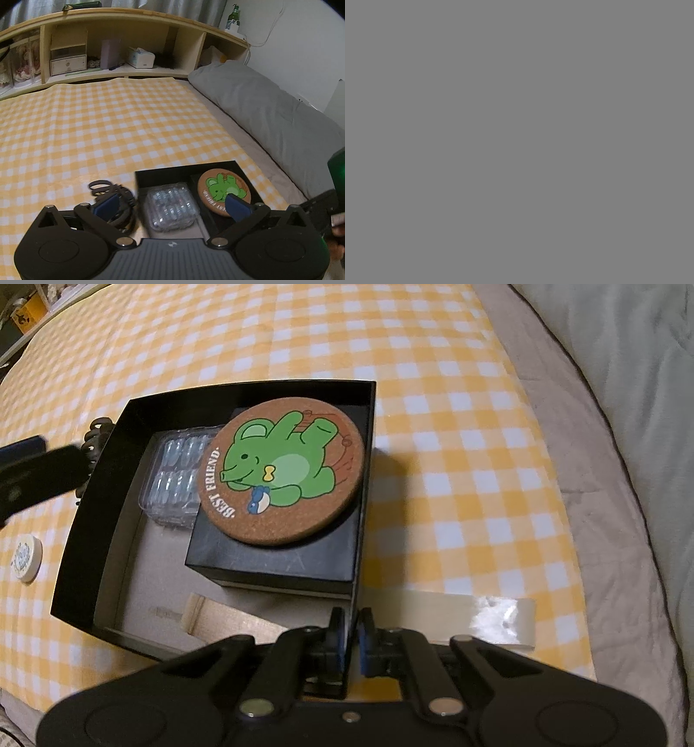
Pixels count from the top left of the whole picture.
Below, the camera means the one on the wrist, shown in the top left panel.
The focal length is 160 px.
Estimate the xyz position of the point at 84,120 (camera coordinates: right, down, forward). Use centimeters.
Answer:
(-24.6, -10.1, 39.0)

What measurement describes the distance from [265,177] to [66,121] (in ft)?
1.887

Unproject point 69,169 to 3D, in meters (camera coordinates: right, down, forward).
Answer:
(-0.215, 0.026, 0.286)

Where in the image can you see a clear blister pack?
[171,207]

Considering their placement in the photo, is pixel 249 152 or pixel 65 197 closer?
pixel 65 197

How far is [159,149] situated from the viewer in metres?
0.378

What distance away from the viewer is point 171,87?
62.8 centimetres

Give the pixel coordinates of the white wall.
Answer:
(302, 43)

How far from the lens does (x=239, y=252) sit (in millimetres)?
51

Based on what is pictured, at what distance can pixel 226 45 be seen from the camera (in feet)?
2.805

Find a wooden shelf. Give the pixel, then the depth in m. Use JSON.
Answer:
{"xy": [129, 43], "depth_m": 0.691}

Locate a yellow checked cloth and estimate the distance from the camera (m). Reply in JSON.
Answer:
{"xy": [107, 129], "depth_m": 0.387}

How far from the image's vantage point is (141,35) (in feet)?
2.244

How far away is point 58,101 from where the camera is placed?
402 millimetres

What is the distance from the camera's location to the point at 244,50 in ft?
2.506

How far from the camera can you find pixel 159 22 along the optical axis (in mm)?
666

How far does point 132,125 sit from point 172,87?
31.2 cm

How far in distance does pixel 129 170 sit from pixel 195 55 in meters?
0.686

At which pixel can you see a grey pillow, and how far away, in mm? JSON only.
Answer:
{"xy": [269, 112], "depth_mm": 475}

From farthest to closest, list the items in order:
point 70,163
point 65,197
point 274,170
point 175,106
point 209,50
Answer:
point 209,50
point 175,106
point 274,170
point 70,163
point 65,197

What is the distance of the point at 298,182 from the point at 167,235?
0.421 metres

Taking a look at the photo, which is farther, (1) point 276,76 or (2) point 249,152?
(1) point 276,76
